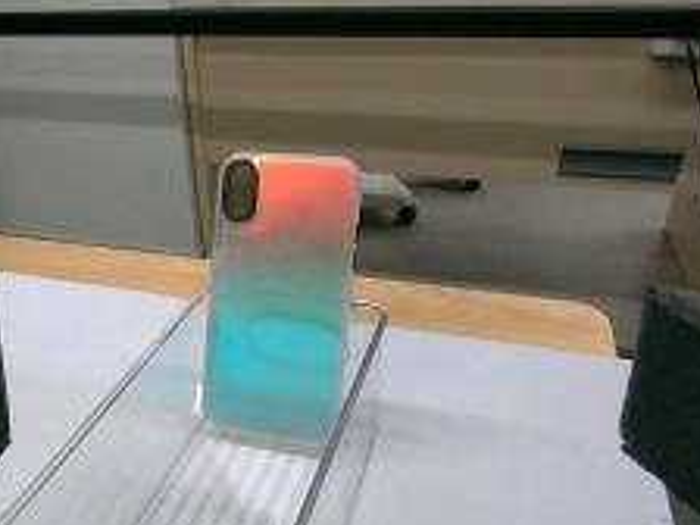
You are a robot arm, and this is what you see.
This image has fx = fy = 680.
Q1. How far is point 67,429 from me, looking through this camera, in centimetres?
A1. I'd say 35.7 centimetres.

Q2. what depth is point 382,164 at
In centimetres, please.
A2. The depth is 152.3 centimetres.

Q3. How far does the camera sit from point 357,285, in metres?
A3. The depth is 0.537 metres.

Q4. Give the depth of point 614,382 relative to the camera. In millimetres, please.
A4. Close to 408 millimetres.

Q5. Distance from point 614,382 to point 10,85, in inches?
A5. Looks like 64.0 inches.

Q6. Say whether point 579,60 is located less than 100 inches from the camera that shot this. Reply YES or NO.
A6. YES

